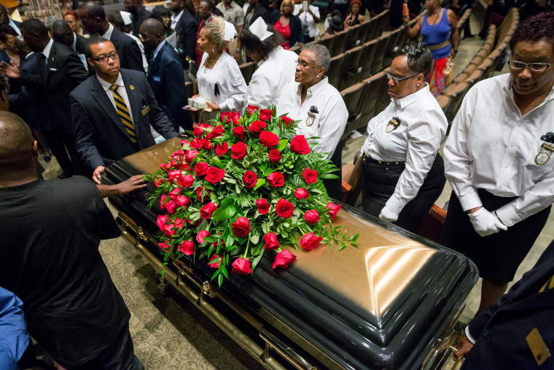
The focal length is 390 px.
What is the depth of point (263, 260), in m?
1.375
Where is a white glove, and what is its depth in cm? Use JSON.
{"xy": [485, 222], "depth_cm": 160.0}
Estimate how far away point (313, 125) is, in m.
2.069
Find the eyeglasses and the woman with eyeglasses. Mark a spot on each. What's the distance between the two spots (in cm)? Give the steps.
Eyeglasses: at (530, 65), depth ≈ 135.1 cm
Woman with eyeglasses: at (405, 146), depth ≈ 183.7 cm
Difference in the image plane ≈ 36.1 cm
Depth difference = 183.7 − 135.1 = 48.6 cm
Straight-line distance = √(difference in the image plane² + depth difference²) = √(36.1² + 48.6²) = 60.5 cm
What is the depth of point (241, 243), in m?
1.359
